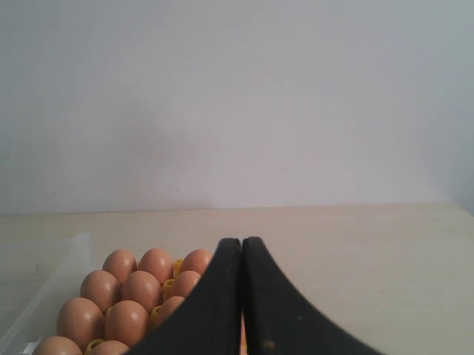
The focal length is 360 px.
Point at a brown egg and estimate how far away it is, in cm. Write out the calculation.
Location: (127, 322)
Edges: (105, 316), (147, 328)
Size in pixels = √((147 − 105)² + (328 − 316)²) = 44 px
Actual size ≈ 4.2 cm
Distance from the camera = focal length × actual size / size in pixels = 360 × 4.2 / 44 = 34.4 cm
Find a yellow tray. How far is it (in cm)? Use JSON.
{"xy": [169, 287], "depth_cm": 42.0}
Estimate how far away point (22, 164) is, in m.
0.70
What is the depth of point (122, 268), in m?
0.44
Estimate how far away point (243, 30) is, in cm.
61.2
